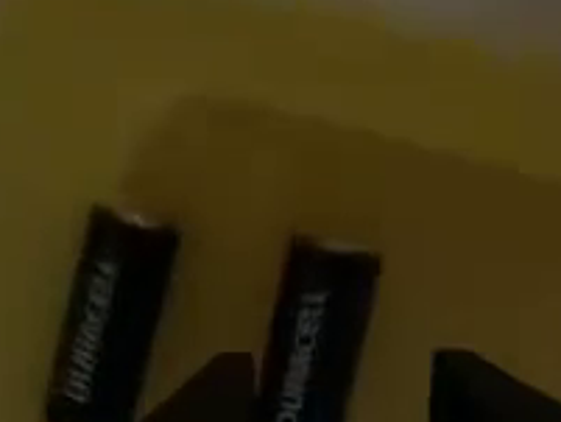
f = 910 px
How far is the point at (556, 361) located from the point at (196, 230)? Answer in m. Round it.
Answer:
Roughly 0.06 m.
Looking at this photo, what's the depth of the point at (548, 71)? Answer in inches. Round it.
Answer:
Roughly 5 in.
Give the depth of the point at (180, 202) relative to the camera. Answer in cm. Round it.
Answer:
Roughly 14 cm.
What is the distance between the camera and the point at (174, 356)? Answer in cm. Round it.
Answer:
Roughly 14 cm.
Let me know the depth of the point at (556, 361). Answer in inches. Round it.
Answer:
Roughly 6 in.
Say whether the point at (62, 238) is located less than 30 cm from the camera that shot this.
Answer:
Yes.
